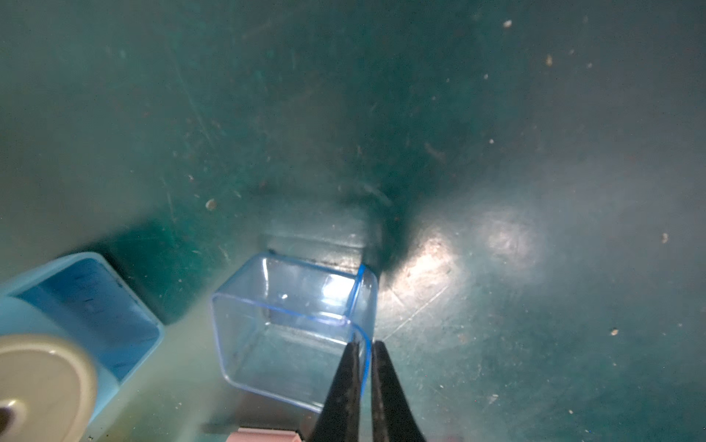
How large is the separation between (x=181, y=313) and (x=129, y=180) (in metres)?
0.073

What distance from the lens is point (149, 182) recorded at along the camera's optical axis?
0.343 ft

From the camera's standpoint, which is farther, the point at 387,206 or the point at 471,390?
the point at 471,390

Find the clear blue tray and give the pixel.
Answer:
(290, 329)

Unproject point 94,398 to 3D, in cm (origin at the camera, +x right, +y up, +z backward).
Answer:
(-9.9, -6.3, -9.4)

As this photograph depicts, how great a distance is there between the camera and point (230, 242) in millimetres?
112

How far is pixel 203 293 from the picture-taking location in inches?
5.06

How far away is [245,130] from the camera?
9.0 centimetres

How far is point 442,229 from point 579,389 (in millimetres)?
109

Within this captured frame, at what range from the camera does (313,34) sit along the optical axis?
0.075 metres

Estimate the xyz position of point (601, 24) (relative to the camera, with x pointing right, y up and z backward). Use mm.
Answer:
(66, 48, -66)

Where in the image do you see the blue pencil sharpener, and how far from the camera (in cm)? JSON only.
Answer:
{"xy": [77, 306], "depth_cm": 11.3}

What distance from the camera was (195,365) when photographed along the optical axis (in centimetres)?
15.8

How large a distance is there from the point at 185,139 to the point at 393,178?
0.265ft

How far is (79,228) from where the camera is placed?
0.400 feet

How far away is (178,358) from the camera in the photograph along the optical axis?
157 millimetres

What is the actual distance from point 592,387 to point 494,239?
95 millimetres

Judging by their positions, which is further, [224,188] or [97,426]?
[97,426]
